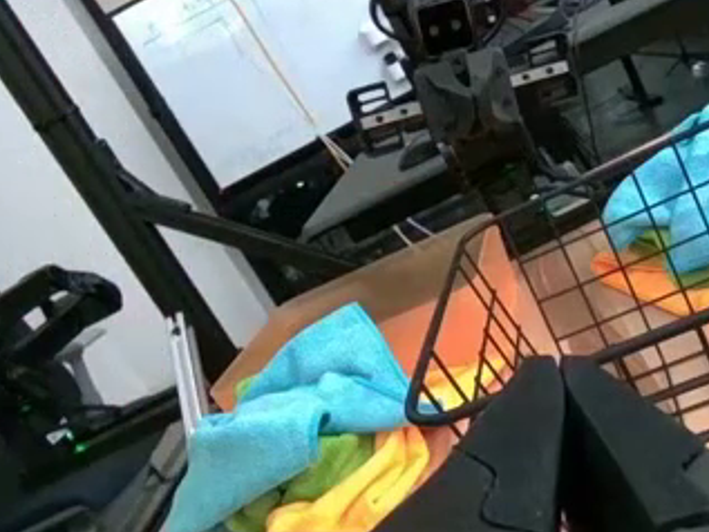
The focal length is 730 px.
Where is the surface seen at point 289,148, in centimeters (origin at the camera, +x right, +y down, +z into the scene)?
(-31.2, -60.3, 386.1)

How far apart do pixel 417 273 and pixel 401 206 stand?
44.8 cm

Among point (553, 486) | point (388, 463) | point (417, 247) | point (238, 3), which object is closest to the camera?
point (553, 486)

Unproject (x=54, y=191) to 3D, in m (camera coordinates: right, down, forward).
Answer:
(-1.198, -0.308, 3.259)

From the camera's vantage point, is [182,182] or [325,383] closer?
[325,383]

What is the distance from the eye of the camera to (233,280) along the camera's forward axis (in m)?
4.022

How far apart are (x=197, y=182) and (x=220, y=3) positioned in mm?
904

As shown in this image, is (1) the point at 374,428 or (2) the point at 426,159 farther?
(2) the point at 426,159

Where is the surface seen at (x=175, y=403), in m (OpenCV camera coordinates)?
(-0.203, 0.162, 0.910)

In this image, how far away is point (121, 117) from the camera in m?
3.861

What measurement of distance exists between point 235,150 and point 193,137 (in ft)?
0.714

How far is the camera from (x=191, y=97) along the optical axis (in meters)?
3.846

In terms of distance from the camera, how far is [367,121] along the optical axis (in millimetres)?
584

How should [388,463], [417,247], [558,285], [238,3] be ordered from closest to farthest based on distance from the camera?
[388,463], [558,285], [417,247], [238,3]

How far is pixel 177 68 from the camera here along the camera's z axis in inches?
150.46

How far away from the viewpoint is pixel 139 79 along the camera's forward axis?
3.889m

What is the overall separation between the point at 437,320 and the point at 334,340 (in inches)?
8.94

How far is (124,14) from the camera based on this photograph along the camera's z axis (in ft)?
12.489

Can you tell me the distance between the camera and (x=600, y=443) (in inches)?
2.92

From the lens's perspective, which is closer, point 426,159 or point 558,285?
point 558,285

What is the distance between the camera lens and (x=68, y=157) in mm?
786

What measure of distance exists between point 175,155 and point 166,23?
652 mm

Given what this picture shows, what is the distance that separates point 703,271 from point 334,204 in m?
0.907
